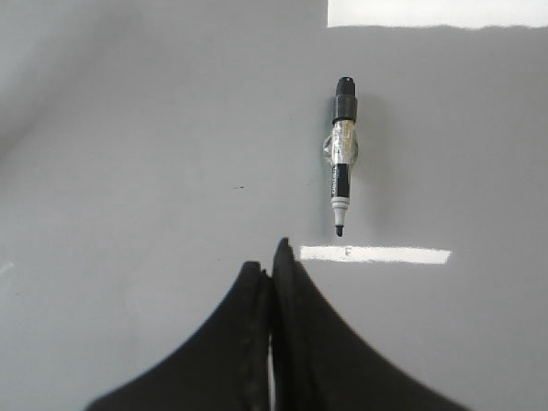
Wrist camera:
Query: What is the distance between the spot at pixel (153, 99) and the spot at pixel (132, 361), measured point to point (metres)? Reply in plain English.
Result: The segment joining the spot at pixel (153, 99) and the spot at pixel (132, 361) has a length of 0.219 m.
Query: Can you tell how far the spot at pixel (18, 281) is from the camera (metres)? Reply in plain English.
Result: The distance from the camera to the spot at pixel (18, 281) is 0.366 m.
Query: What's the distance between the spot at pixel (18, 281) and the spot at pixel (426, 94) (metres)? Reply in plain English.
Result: The 3D distance between the spot at pixel (18, 281) and the spot at pixel (426, 94) comes to 0.377 m.
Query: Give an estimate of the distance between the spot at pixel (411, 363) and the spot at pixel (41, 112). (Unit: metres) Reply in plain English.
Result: As the crow flies, the spot at pixel (411, 363) to the spot at pixel (41, 112) is 0.373 m.
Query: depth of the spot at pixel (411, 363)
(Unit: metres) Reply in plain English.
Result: In this image, the depth of the spot at pixel (411, 363) is roughly 0.358 m.
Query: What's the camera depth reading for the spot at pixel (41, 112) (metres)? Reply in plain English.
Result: The spot at pixel (41, 112) appears at a camera distance of 0.393 m.
